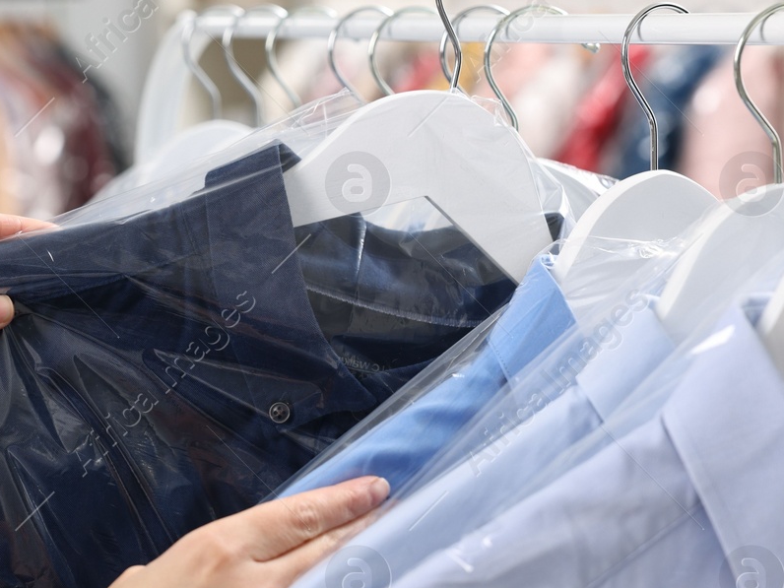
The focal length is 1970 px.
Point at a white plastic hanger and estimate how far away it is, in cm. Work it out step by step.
Location: (431, 161)
Edges: (327, 139), (539, 186)
Apparent span = √((539 - 327)² + (186 - 139)²) = 217 px
True span ≈ 15.4 cm
Distance = focal length · true span / apparent span = 1970 · 15.4 / 217 = 139.8 cm
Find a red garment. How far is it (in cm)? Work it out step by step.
Location: (602, 108)
Edges: (573, 165), (634, 45)
Apparent span = √((634 - 573)² + (165 - 45)²) = 135 px
True span ≈ 15.6 cm
Distance = focal length · true span / apparent span = 1970 · 15.6 / 135 = 227.6 cm
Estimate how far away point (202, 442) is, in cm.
139.7
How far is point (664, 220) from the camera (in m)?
1.375
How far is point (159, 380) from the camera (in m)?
1.394
